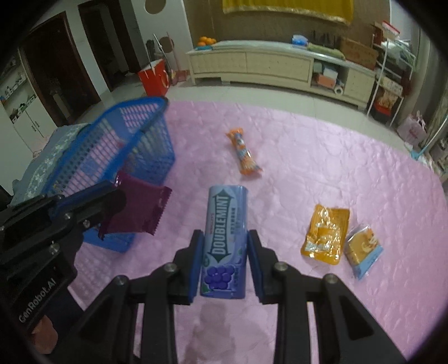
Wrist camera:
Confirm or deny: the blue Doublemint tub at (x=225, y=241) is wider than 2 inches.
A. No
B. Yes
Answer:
A
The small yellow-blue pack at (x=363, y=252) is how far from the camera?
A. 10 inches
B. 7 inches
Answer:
B
